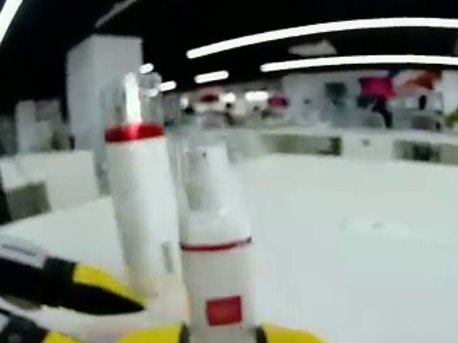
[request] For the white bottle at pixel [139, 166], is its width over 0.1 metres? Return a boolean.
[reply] False
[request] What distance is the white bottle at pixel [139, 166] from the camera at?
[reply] 19.1 centimetres
